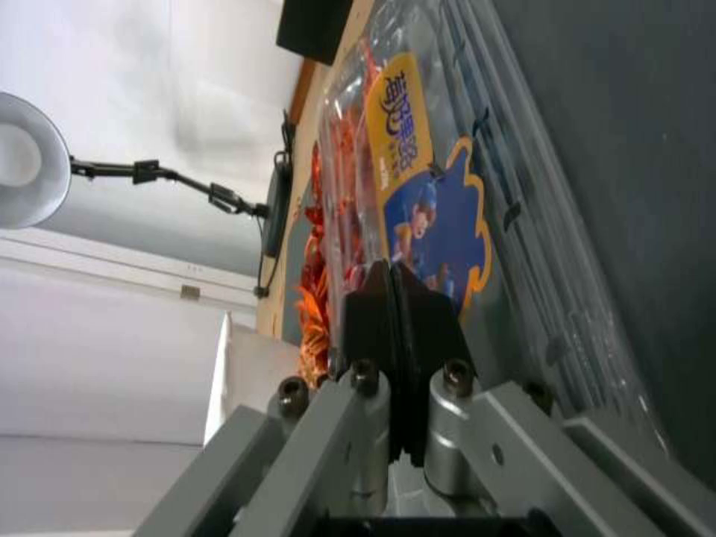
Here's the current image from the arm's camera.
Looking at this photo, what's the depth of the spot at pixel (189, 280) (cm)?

92.3 centimeters

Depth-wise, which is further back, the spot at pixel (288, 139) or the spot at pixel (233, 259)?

The spot at pixel (233, 259)

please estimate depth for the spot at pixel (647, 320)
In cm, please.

9.8 centimeters

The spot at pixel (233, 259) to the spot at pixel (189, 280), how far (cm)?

19.3 centimeters

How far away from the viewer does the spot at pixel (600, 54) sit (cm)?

12.1 centimeters

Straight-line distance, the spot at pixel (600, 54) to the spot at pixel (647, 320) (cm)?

6.9 centimeters

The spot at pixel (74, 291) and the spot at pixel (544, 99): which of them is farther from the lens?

The spot at pixel (74, 291)

